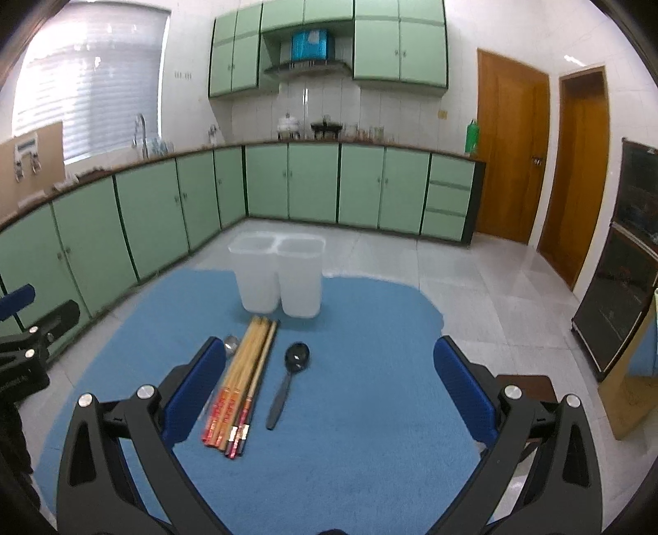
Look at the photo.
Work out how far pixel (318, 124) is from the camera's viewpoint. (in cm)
191.0 cm from the camera.

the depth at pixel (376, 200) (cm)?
Estimated at 190.2 cm.

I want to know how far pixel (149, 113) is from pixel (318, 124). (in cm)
Straight line: 147.6 cm.

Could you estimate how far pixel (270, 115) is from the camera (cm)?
Estimated at 222.6 cm.

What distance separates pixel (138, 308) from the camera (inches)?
Pixel (138, 308) sits about 15.1 in away.

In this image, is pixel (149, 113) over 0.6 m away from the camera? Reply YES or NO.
YES

